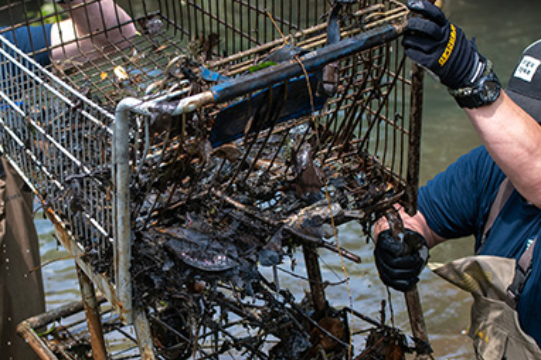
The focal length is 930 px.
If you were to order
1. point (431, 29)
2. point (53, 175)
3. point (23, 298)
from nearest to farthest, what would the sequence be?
point (431, 29) < point (53, 175) < point (23, 298)

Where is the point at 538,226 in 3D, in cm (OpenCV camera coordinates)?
(80, 14, 278)

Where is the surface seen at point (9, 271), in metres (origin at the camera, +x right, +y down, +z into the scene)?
(-0.99, 0.35, 3.54)

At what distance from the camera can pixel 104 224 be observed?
97.5 inches

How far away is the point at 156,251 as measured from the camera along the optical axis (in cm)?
239

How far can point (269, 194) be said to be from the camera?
2.57m

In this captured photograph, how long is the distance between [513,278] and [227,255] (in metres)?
0.92

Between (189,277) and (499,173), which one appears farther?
(499,173)

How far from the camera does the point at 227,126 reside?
2424 millimetres

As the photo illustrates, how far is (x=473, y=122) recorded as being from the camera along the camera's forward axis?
2410 millimetres

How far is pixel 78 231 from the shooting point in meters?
2.64

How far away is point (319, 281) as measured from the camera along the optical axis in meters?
2.91

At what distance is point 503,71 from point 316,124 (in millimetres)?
5365

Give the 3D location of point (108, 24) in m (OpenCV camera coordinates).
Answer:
(-0.69, -0.65, 4.04)

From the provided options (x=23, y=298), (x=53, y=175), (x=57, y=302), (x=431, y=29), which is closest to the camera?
(x=431, y=29)

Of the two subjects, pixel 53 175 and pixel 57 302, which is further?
pixel 57 302

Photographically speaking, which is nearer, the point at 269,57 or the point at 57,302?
the point at 269,57

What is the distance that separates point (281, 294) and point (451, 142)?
428cm

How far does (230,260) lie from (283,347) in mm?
513

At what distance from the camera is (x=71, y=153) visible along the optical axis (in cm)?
257

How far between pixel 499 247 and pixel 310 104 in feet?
2.82

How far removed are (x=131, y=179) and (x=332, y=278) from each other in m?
3.29

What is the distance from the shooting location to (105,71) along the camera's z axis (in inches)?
145
